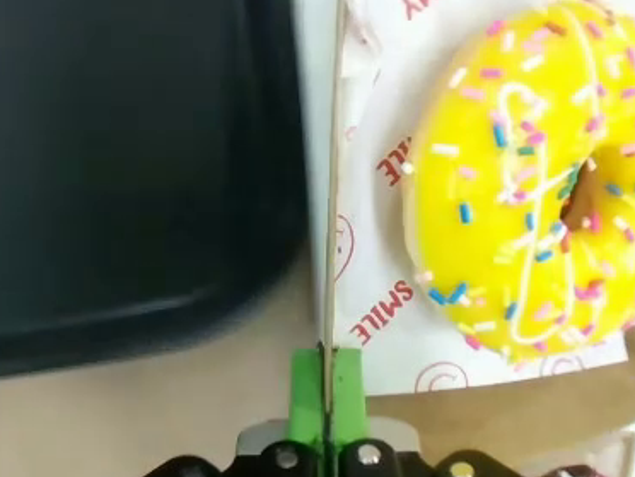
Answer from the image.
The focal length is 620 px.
Input: How far is the black tray at (11, 64) located from the spot at pixel (120, 382)?
A) 0.238 m B) 0.425 m C) 0.133 m
Output: C
Input: Say how far the spot at pixel (178, 276) is from the spot at pixel (7, 416).
A) 0.098 m B) 0.059 m
Output: A
Input: Tell me the distance from the viewpoint to the black tray at (11, 64).
A) 0.335 m B) 0.564 m C) 0.118 m D) 0.198 m
Output: D
Input: How far away from the viewer does the spot at pixel (7, 416) sit?
A) 0.232 m B) 0.363 m
Output: A
Input: Find the depth of the spot at pixel (16, 12).
A) 0.116 m B) 0.194 m C) 0.538 m D) 0.323 m
Output: B
Input: Give me the range from the camera to the spot at pixel (120, 382).
A) 0.070 m B) 0.038 m C) 0.130 m D) 0.242 m
Output: D
Input: Depth estimate for the spot at pixel (289, 217), please.
A) 0.381 m B) 0.152 m C) 0.241 m
Output: C
Input: Is the spot at pixel (178, 276) nearer the camera than the spot at pixel (582, 270), or is it the reverse?
A) the spot at pixel (178, 276) B) the spot at pixel (582, 270)
Output: B
